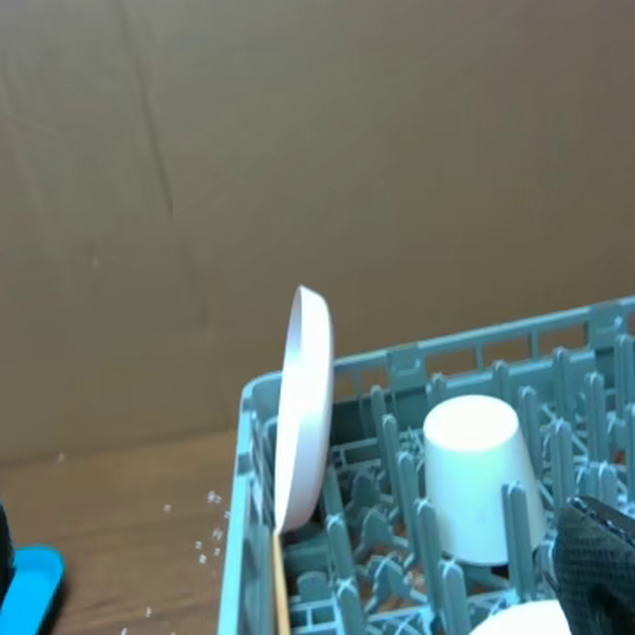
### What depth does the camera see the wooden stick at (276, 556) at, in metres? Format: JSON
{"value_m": 0.377}

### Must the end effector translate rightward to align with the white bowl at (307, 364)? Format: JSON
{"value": true}

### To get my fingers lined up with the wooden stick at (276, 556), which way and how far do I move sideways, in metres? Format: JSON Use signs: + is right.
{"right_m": -0.004}

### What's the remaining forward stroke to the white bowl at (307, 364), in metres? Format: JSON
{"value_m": 0.245}

